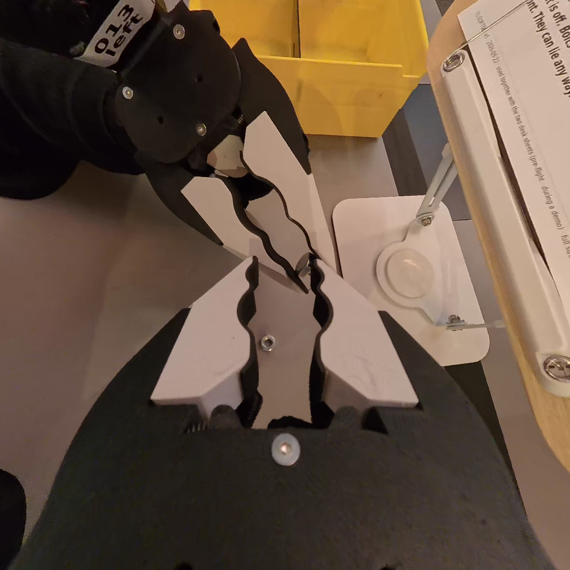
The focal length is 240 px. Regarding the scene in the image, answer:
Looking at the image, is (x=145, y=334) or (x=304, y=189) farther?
(x=145, y=334)

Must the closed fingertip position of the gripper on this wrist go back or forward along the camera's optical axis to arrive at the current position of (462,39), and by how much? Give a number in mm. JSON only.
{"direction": "forward", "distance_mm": 19}

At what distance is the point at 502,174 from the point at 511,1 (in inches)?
5.00

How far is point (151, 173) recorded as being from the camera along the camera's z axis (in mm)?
145

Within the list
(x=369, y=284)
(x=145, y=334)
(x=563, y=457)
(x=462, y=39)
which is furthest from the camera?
(x=369, y=284)

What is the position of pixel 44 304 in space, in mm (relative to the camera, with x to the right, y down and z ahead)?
(-266, 22, 264)

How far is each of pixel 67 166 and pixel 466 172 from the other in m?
0.436

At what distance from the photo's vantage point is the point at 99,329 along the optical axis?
0.263 metres

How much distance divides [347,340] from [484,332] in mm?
311

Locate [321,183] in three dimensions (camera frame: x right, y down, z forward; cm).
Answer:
(5.1, -14.2, 33.6)

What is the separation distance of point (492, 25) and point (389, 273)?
0.209 meters

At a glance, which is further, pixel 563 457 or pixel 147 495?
pixel 563 457

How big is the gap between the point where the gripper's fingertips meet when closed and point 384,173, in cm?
28.6

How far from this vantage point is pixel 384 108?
1.014ft

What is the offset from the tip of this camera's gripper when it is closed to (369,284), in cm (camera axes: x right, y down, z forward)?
(10.5, 1.4, 14.5)

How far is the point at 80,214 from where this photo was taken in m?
0.295

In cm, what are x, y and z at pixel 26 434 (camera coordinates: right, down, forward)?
(-25.0, 14.5, 23.2)

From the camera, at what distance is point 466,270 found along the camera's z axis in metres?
0.313

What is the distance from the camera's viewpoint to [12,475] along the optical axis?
8.80 inches

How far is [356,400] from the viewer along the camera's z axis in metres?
0.064

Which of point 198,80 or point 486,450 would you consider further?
point 198,80

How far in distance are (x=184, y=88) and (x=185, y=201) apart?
2.23 inches

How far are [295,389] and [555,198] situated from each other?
0.249 meters

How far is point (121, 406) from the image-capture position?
0.199ft

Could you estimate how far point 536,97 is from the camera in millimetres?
139

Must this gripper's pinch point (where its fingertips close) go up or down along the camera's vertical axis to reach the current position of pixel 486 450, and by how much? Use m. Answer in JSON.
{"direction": "down", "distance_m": 0.051}

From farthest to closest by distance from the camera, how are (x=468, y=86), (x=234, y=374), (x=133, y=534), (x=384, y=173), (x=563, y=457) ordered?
1. (x=384, y=173)
2. (x=468, y=86)
3. (x=563, y=457)
4. (x=234, y=374)
5. (x=133, y=534)
